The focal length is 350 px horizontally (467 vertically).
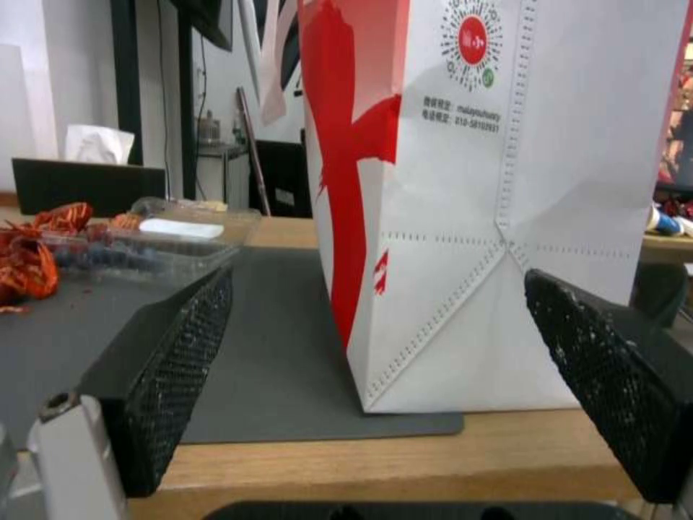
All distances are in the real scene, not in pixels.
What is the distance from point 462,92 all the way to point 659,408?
17.2 cm

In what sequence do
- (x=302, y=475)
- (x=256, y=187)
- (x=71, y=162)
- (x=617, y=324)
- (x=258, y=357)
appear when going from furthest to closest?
(x=256, y=187)
(x=71, y=162)
(x=258, y=357)
(x=302, y=475)
(x=617, y=324)

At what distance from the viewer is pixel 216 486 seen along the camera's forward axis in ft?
0.614

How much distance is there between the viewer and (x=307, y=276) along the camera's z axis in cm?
48.4

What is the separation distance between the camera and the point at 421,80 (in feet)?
0.669

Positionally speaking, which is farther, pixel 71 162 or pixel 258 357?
pixel 71 162

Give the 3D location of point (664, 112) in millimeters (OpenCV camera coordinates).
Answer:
(207, -72, 223)

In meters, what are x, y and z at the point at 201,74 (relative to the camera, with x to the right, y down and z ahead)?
(-0.983, -0.951, 2.360)

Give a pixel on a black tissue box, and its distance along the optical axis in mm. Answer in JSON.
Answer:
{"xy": [87, 184], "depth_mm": 663}

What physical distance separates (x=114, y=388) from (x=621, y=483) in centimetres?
27.5

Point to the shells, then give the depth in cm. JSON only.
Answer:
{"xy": [29, 256], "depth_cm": 39.1}

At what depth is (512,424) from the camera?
0.784 feet

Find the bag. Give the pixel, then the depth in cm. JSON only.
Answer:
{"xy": [463, 217], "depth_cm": 22.4}

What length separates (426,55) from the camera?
0.661 feet

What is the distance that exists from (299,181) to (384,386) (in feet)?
7.770

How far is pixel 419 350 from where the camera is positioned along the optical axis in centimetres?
23.4

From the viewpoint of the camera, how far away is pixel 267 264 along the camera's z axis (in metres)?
0.513

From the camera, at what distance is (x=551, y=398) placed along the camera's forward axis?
25.4cm

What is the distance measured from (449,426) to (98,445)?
21.2cm

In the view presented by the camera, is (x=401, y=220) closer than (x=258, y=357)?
Yes
